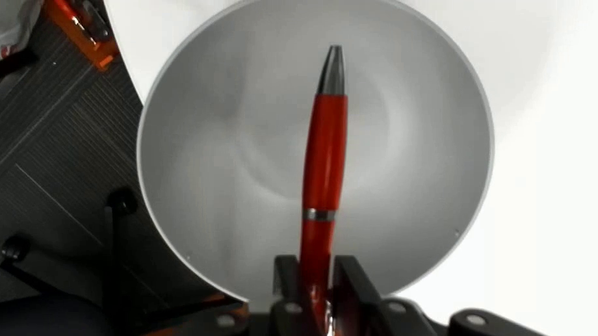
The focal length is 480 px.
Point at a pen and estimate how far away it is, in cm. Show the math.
Location: (325, 156)
Edges: (302, 188), (341, 191)
Apparent size = √((341 − 302)² + (191 − 188)²) = 39 px
True size ≈ 1.3 cm
Depth = focal length × true size ÷ apparent size = 480 × 1.3 ÷ 39 = 16.0 cm
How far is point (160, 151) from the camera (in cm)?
25.4
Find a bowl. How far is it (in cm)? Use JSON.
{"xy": [211, 163], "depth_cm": 29.6}
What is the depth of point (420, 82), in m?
0.247
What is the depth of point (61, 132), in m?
1.182
